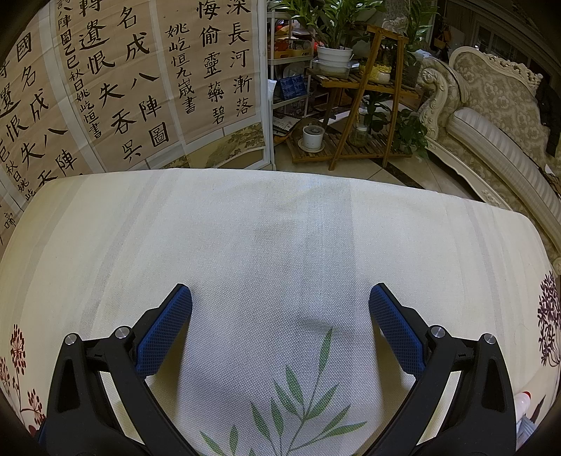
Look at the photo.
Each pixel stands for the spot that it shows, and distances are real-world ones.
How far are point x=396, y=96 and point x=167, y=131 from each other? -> Approx. 96.6 cm.
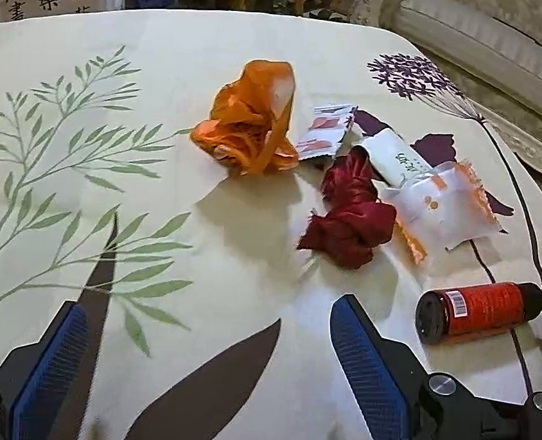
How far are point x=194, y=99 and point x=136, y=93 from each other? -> Approx. 4.3 cm.
